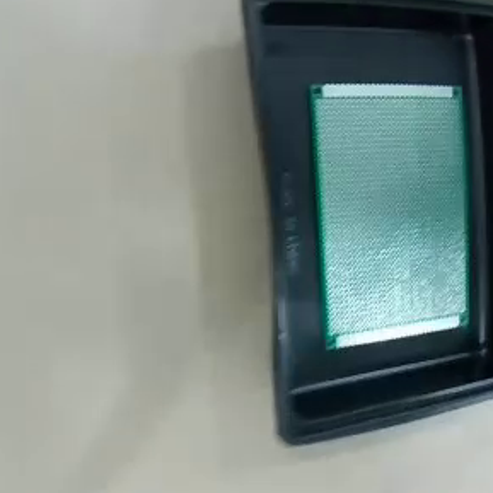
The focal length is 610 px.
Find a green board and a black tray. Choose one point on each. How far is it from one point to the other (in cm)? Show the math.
Green board: at (389, 142), depth ≈ 27.0 cm
Black tray: at (314, 34), depth ≈ 24.9 cm
Gap across the image ≈ 5.7 cm
Depth gap = 27.0 - 24.9 = 2.1 cm
Distance = √(gap across the image² + depth gap²) = √(5.7² + 2.1²) = 6.1 cm
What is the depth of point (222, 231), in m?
0.259
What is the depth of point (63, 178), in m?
0.237
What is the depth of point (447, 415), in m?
0.314
